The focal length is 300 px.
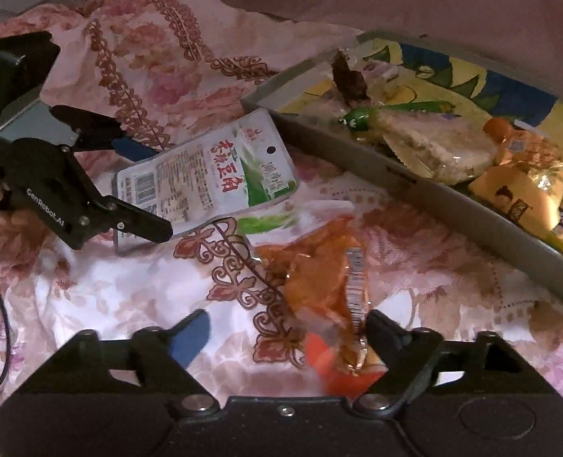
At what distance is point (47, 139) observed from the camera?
16.0 centimetres

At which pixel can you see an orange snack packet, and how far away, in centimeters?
(320, 275), 15.6 centimeters

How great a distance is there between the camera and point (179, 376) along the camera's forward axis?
0.064 metres

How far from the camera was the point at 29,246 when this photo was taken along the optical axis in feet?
0.714

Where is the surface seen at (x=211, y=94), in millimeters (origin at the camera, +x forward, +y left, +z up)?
(379, 97, 185)

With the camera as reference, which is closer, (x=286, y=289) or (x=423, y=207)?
(x=286, y=289)

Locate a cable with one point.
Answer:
[5,309]

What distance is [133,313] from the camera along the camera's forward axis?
6.64 inches

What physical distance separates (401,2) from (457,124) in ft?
1.452

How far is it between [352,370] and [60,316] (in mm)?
180

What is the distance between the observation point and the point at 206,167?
0.246 metres

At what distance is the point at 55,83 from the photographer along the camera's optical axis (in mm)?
364

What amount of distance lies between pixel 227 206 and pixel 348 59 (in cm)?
18.3

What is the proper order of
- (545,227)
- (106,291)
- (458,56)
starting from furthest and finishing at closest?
1. (458,56)
2. (106,291)
3. (545,227)

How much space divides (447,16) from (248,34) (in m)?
0.372

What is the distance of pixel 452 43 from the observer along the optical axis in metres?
0.371

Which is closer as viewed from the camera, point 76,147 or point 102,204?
point 102,204

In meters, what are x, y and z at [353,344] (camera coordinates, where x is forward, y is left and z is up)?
(0.133, -0.034, -0.055)

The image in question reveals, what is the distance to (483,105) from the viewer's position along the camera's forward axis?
10.35 inches
